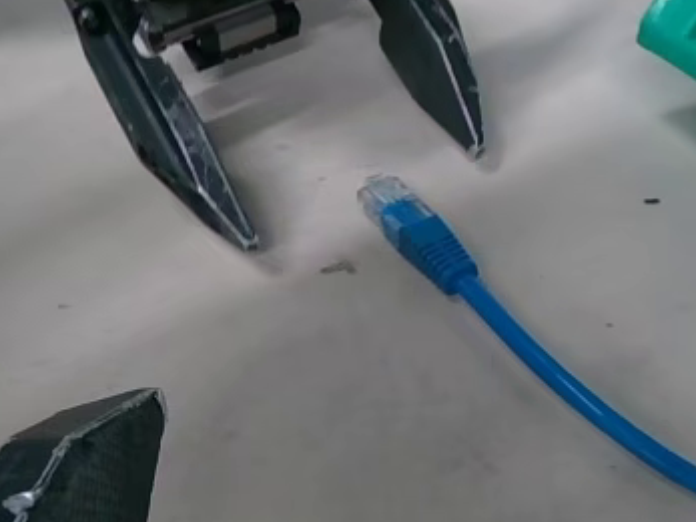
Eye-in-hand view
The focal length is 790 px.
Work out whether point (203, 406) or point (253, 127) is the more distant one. point (253, 127)
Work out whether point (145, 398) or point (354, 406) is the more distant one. point (354, 406)
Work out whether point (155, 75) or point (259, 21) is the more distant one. point (259, 21)
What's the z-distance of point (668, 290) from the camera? approx. 18.2 cm
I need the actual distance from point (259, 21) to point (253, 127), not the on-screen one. approx. 3.2 cm
